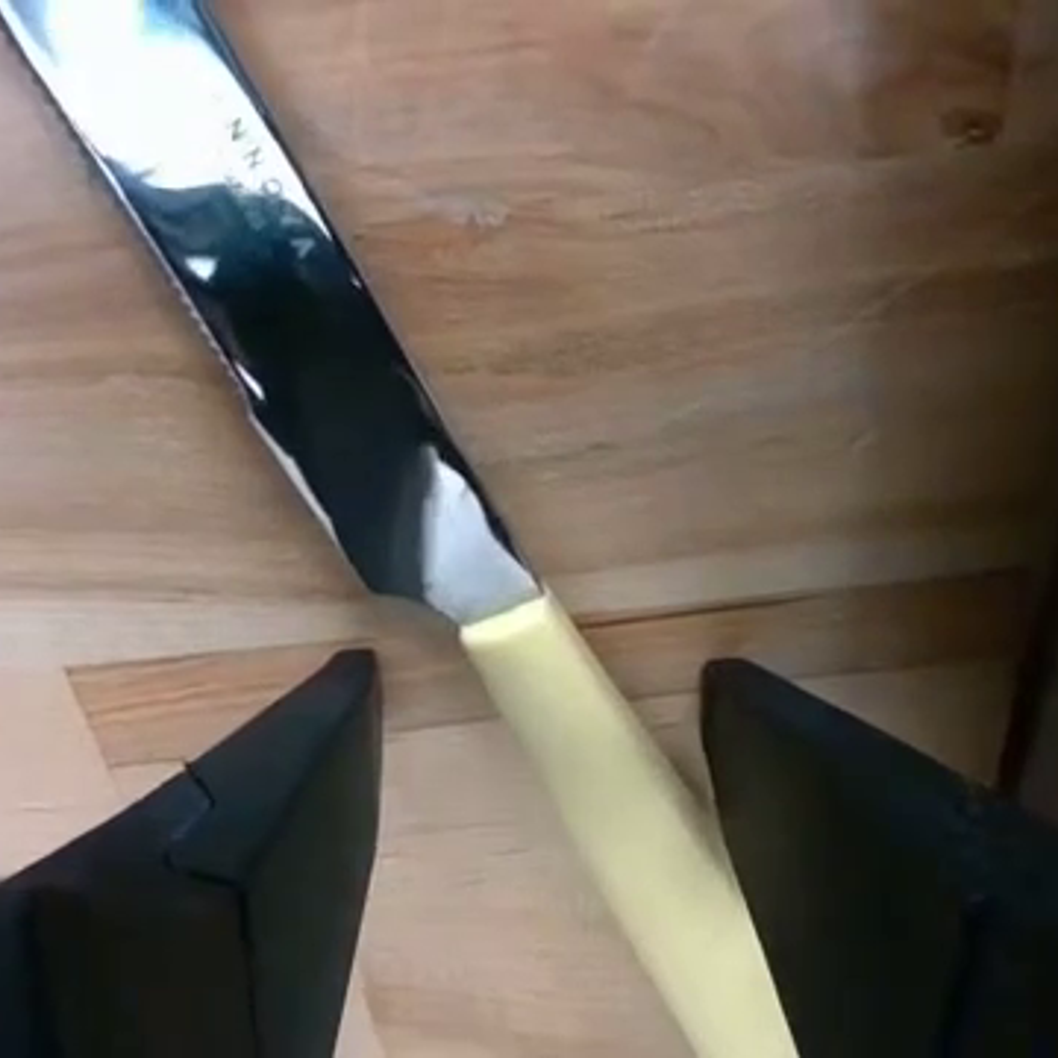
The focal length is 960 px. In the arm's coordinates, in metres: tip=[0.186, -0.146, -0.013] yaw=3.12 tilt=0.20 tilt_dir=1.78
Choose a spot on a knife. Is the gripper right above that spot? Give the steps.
Knife: pixel (145, 77)
Where the gripper would land: (562, 703)
Gap right in the image: about -0.035 m
Gap up in the image: about 0.066 m
Image right, in the arm's axes = (cos(yaw), sin(yaw)) = (cos(3.12), sin(3.12)) = (-1.000, 0.022)
Image up, in the arm's axes = (-sin(yaw), cos(yaw)) = (-0.022, -1.000)
Move = gap right * image right + gap up * image up = -0.035 * (-1.000, 0.022) + 0.066 * (-0.022, -1.000) = (0.034, -0.067) m
Goal = tip + move = (0.186, -0.146) + (0.034, -0.067) = (0.220, -0.213) m
Distance to move = sqrt(0.034^2 + (-0.067)^2) = 0.075 m
Lined up (within 0.02 m)? 0.075 >= 0.02, so no
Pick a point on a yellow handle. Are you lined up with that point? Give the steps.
Yellow handle: pixel (627, 806)
Where the gripper would land: (562, 703)
Gap right in the image: about 0.007 m
Gap up in the image: about -0.009 m
Image right, in the arm's axes = (cos(yaw), sin(yaw)) = (cos(3.12), sin(3.12)) = (-1.000, 0.022)
Image up, in the arm's axes = (-sin(yaw), cos(yaw)) = (-0.022, -1.000)
Move = gap right * image right + gap up * image up = 0.007 * (-1.000, 0.022) + (-0.009) * (-0.022, -1.000) = (-0.007, 0.009) m
Goal = tip + move = (0.186, -0.146) + (-0.007, 0.009) = (0.179, -0.137) m
Distance to move = sqrt((-0.007)^2 + 0.009^2) = 0.011 m
Lined up (within 0.02 m)? 0.011 < 0.02, so yes
